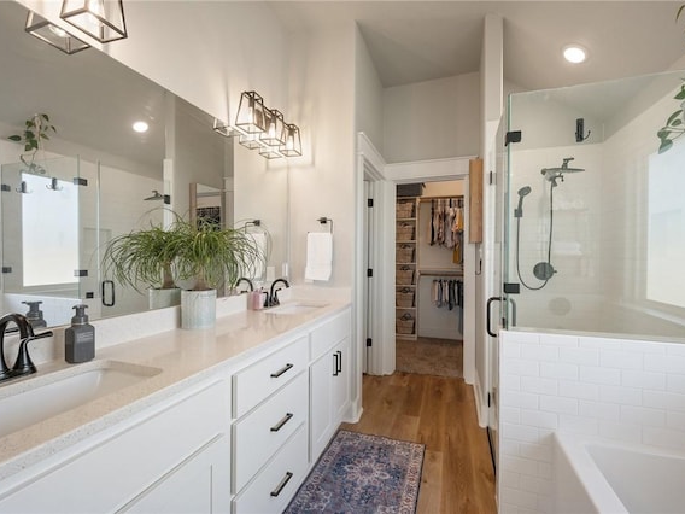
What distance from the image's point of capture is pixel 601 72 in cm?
249

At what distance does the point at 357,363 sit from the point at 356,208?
1255 millimetres

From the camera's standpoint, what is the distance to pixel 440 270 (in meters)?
4.81

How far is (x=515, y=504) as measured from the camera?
1501mm

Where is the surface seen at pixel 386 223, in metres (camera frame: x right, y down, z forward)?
(0.47, -0.35, 3.41)

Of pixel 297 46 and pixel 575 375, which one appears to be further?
pixel 297 46

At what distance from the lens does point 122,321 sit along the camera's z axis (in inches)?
53.4

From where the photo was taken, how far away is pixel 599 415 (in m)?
1.39

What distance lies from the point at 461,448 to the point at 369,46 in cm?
329

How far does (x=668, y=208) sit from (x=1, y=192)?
2809 mm

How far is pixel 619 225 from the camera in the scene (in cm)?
179

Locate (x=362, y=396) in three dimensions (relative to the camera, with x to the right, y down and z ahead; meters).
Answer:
(0.18, 1.24, 2.87)

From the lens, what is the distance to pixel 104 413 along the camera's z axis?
0.77 m

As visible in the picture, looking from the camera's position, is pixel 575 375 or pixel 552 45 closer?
pixel 575 375

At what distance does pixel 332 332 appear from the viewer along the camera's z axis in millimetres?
2103

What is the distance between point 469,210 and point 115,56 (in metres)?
2.56

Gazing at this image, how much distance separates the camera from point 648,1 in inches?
75.5

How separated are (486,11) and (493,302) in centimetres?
214

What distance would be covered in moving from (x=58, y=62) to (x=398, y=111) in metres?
2.99

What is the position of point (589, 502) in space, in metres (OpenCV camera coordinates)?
(0.80, 0.79, 1.01)

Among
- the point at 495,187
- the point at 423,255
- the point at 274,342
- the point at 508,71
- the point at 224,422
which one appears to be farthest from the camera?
the point at 423,255

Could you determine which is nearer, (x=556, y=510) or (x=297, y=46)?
(x=556, y=510)

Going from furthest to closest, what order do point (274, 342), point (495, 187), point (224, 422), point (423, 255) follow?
point (423, 255) > point (495, 187) > point (274, 342) > point (224, 422)
